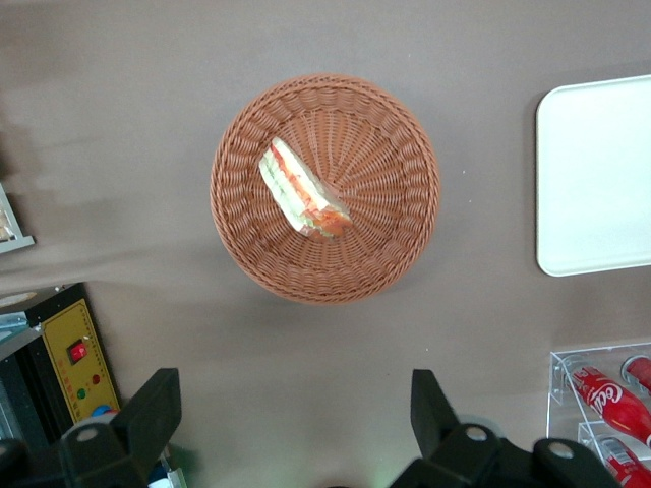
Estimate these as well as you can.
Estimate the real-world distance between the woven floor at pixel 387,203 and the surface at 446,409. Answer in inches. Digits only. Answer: 17.5
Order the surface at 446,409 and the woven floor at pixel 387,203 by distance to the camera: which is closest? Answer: surface at 446,409
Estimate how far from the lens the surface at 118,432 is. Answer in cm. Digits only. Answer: 11.3
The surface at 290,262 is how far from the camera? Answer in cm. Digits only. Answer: 56.3
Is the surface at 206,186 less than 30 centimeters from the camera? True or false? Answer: False.
